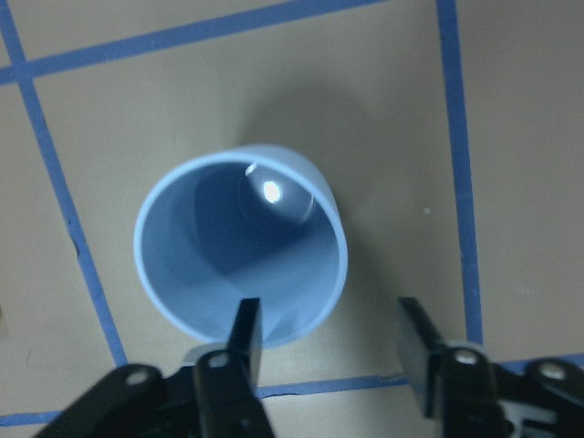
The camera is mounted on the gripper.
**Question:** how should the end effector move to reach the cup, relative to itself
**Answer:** left 4.8 cm, then up 1.6 cm, then forward 9.2 cm

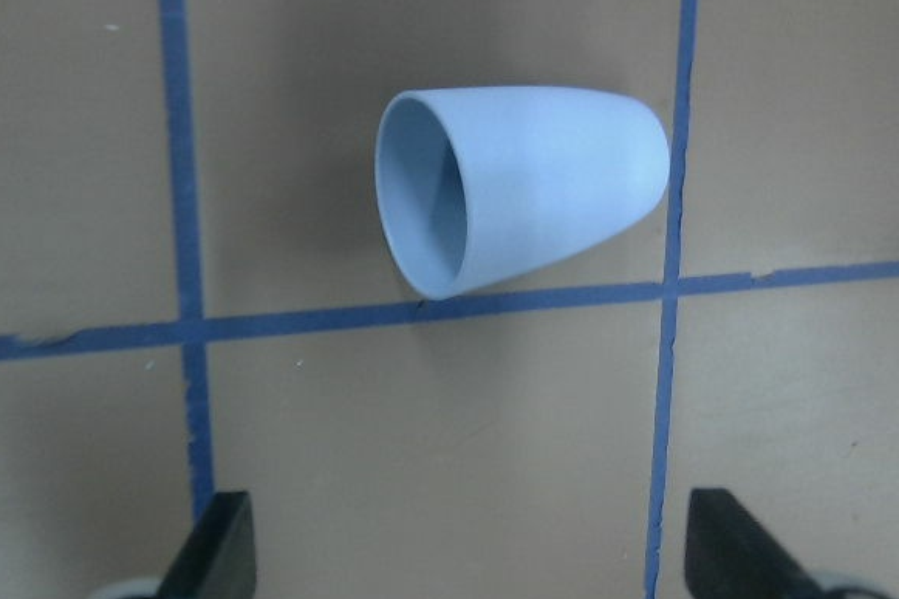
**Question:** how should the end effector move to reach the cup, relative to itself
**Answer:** right 1.5 cm, then up 7.0 cm, then forward 10.5 cm

